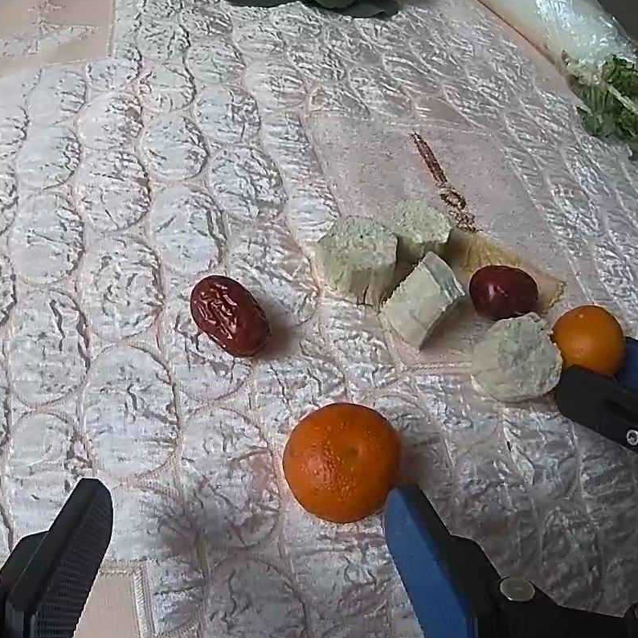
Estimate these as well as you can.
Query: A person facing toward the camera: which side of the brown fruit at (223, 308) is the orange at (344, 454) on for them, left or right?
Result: Left
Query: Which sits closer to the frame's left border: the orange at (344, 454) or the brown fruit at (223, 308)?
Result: The brown fruit
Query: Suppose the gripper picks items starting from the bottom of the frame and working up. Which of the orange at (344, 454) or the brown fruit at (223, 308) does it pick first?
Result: The orange
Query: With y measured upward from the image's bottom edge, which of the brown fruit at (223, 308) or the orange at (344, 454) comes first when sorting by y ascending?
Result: The orange
